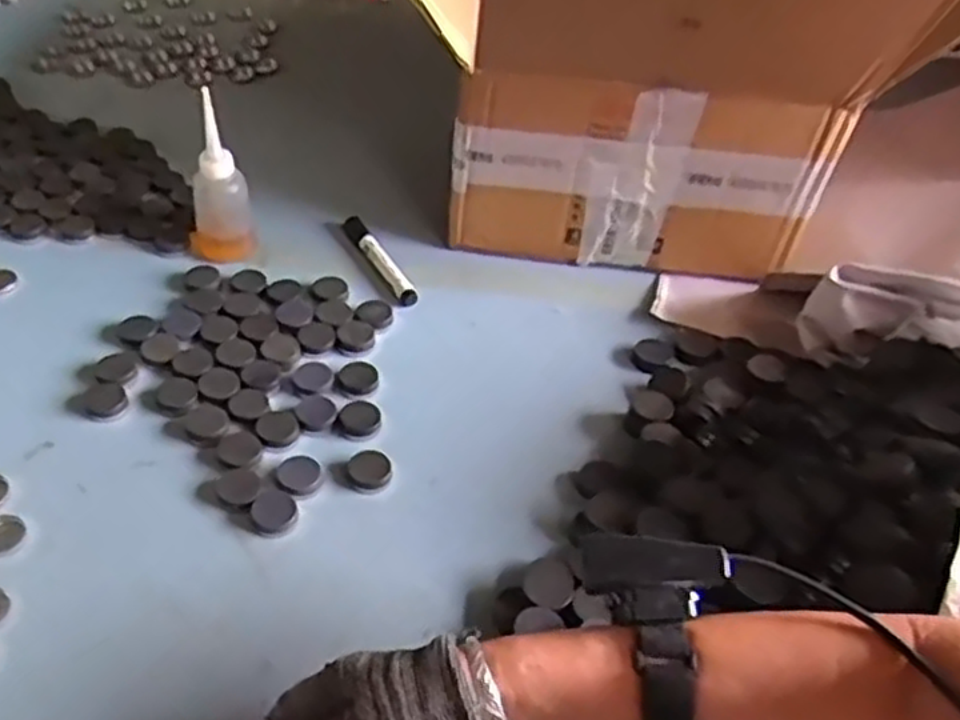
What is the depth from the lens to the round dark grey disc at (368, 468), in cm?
63.6
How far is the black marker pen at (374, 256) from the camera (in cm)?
80.2
